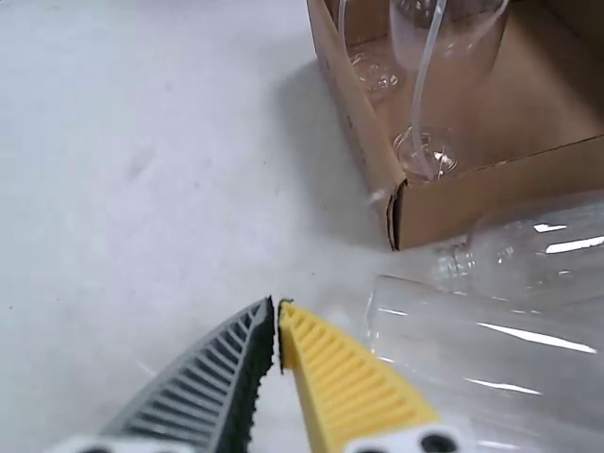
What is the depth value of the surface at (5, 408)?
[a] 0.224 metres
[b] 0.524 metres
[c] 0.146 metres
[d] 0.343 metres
a
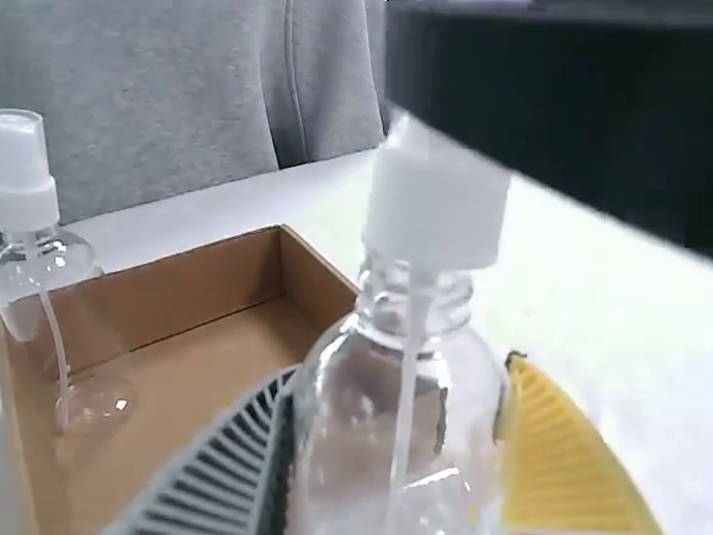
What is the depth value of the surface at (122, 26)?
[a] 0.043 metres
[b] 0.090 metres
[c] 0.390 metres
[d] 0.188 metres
c
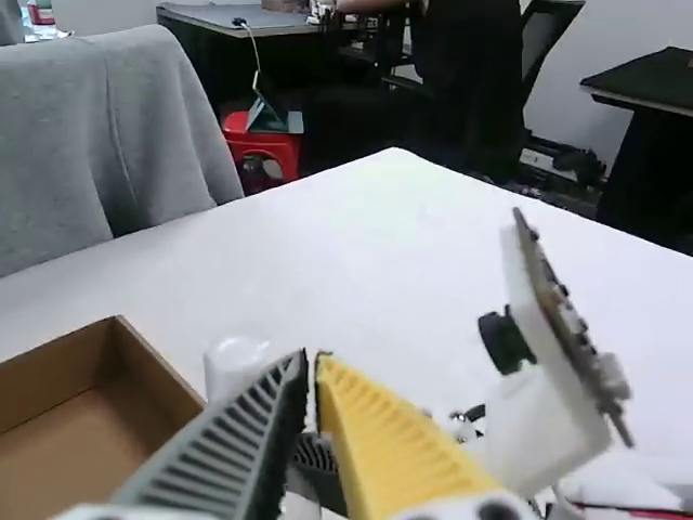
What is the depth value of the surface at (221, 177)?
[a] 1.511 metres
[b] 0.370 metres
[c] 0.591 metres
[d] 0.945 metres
c
